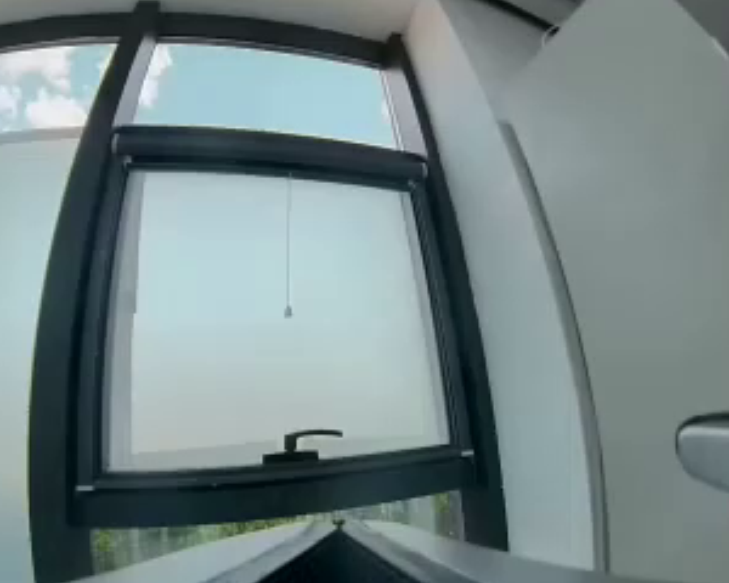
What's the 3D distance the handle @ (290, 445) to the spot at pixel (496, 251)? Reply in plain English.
Between the handle @ (290, 445) and the spot at pixel (496, 251), the distance is 631 mm.
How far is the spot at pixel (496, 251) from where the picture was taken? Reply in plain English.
Along the camera's viewing axis, the spot at pixel (496, 251) is 839 mm out.
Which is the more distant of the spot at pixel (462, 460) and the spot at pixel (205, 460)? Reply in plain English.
Of the two, the spot at pixel (462, 460) and the spot at pixel (205, 460), the farther is the spot at pixel (462, 460).
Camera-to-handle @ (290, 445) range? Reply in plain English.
The picture puts the handle @ (290, 445) at a depth of 698 mm.
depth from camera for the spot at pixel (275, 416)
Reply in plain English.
The camera sees the spot at pixel (275, 416) at a depth of 743 mm.
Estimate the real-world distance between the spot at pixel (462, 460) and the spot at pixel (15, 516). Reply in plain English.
The straight-line distance between the spot at pixel (462, 460) and the spot at pixel (15, 516) is 976 mm.
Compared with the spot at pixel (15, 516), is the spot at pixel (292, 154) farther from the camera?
yes
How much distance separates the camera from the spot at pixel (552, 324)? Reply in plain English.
The spot at pixel (552, 324) appears at a camera distance of 663 mm.
